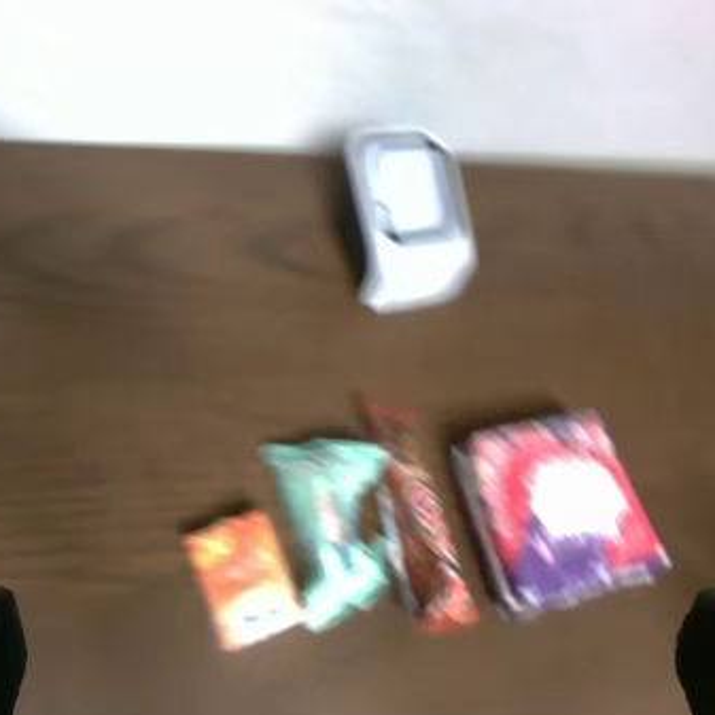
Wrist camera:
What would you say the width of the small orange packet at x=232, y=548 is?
5.1 centimeters
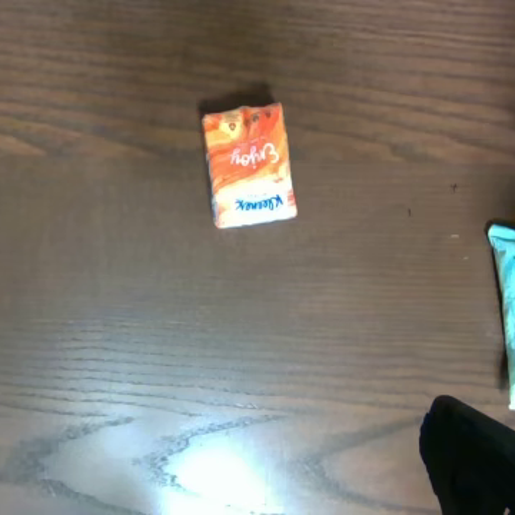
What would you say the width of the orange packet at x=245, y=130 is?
5.0 centimeters
